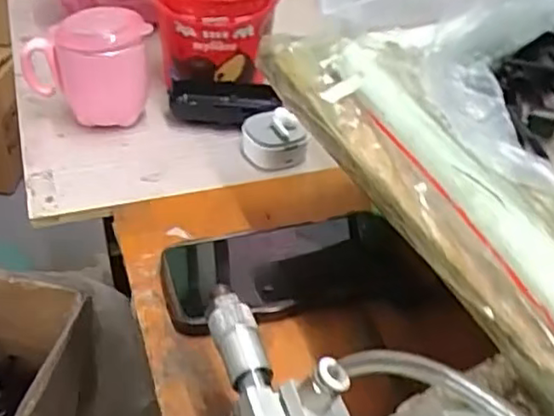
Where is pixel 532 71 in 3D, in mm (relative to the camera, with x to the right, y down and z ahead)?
(147, -79, 381)

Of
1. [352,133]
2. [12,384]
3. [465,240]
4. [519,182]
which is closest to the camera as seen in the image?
[465,240]

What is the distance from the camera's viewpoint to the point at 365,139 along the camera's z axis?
13.70 inches

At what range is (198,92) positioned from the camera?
2.070 ft

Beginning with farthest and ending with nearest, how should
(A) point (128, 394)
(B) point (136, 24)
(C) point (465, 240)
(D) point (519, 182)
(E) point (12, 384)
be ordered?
(E) point (12, 384), (A) point (128, 394), (B) point (136, 24), (D) point (519, 182), (C) point (465, 240)

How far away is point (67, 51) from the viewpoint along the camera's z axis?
0.553 metres

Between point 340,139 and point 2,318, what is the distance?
69.5 centimetres

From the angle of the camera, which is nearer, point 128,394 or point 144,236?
point 144,236

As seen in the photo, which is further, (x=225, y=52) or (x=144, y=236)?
(x=225, y=52)

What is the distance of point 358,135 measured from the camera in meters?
0.352

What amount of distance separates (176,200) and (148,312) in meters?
0.127

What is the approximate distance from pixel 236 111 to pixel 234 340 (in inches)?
13.51

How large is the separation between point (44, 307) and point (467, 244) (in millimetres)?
684

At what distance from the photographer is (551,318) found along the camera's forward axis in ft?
0.781

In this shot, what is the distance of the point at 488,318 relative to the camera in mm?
251

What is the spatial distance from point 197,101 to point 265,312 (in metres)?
0.281

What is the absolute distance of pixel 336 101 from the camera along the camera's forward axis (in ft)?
1.233

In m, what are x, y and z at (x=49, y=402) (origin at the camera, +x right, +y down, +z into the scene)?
(-0.281, 0.241, 0.773)

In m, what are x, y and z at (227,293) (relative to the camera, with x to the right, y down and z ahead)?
(-0.027, 0.046, 0.341)

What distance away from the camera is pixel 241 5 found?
0.576m

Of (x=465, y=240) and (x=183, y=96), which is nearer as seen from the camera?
(x=465, y=240)

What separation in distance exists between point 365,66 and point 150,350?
0.220m

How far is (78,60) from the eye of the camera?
1.810 feet
